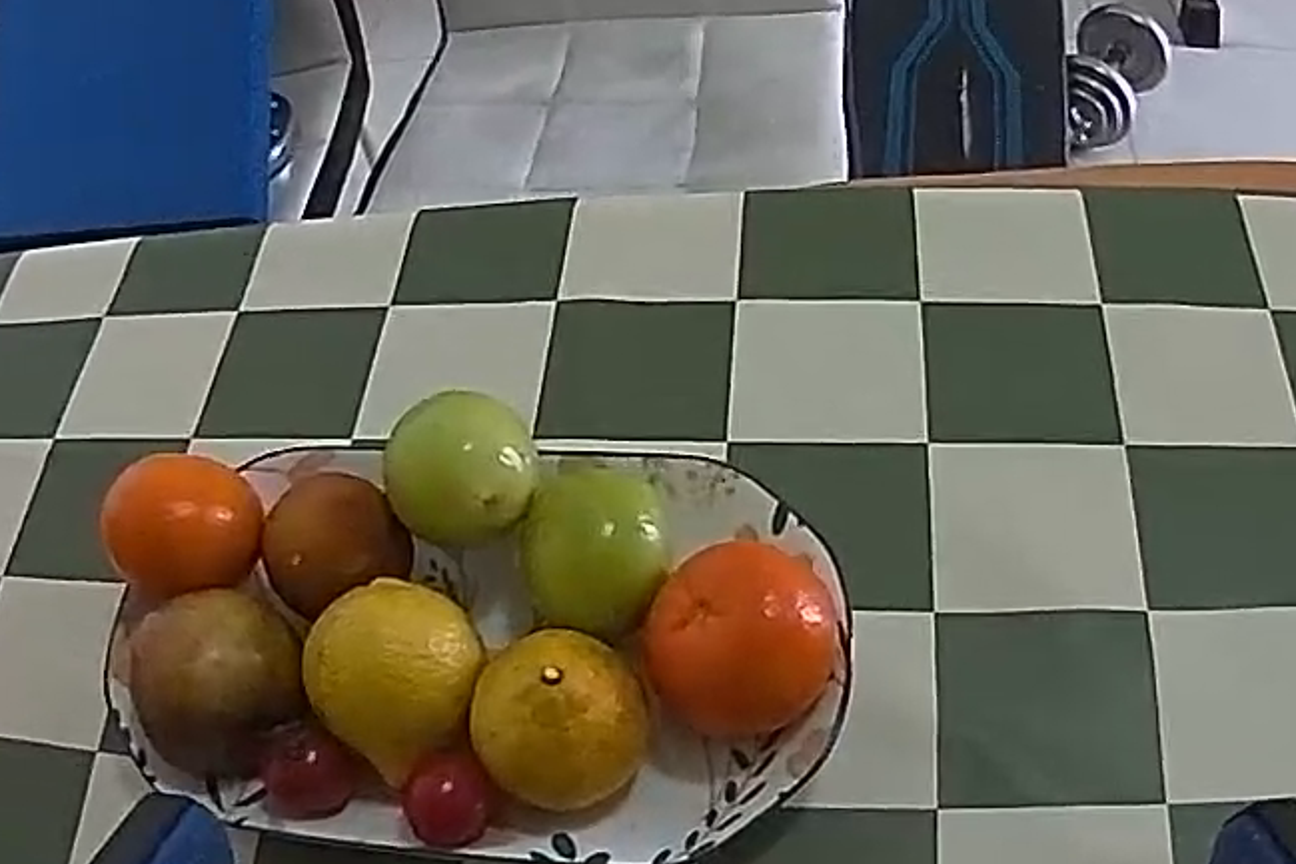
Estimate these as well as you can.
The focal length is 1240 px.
Does the big orange @ <741, 623> fit in 0.04 metres of space side to side? Format: JSON
Answer: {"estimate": false}
how far is it the big orange @ <741, 623> to the oval patterned plate @ <697, 795>
Use metres. Format: JSON
Answer: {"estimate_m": 0.06}
Depth estimate for the big orange @ <741, 623>, please. Use metres. Format: JSON
Answer: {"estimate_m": 0.38}
